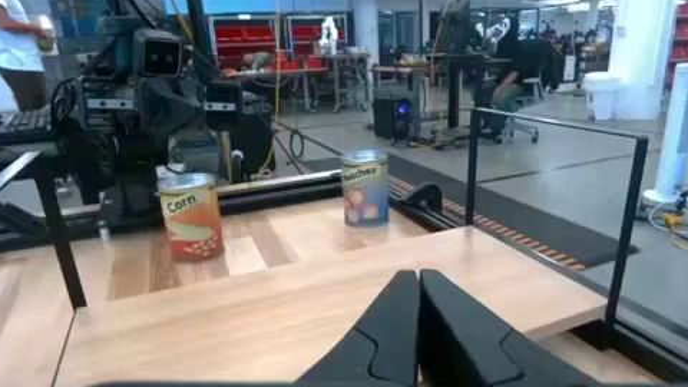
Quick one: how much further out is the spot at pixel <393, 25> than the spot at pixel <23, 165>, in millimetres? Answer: 4068 mm
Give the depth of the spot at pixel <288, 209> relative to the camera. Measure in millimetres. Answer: 758 mm
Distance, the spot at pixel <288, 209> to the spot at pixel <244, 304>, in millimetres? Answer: 379 mm
